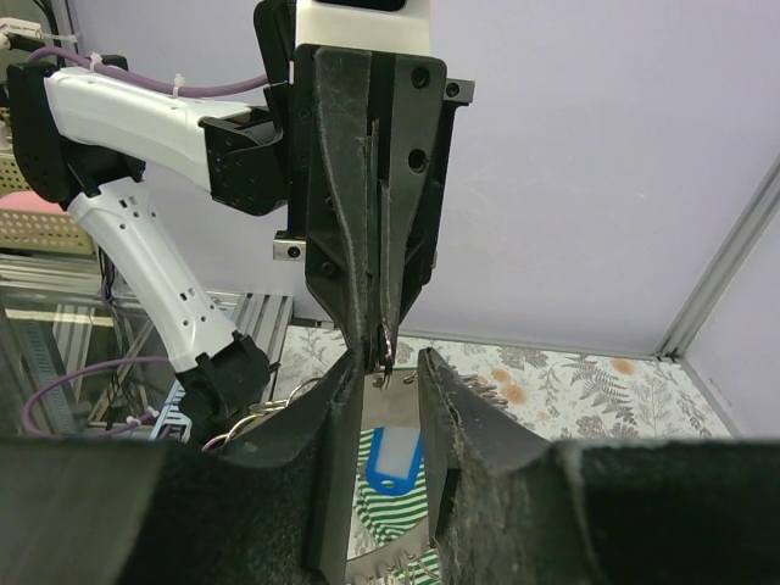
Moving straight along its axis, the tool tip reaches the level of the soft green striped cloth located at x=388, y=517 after 2.7 in.
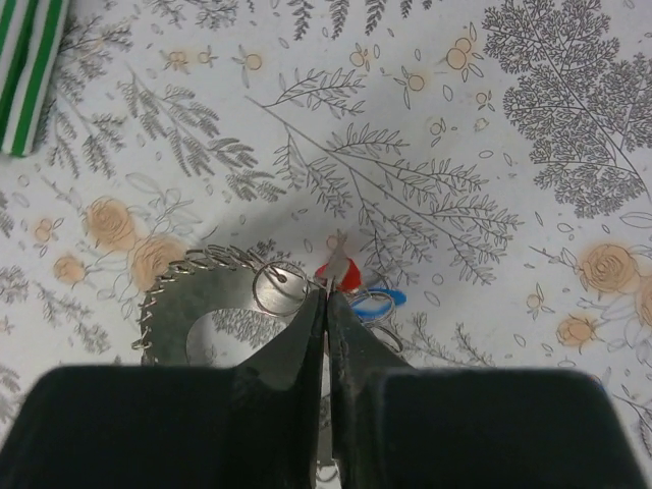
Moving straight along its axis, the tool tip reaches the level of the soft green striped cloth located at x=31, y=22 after 5.5 in.
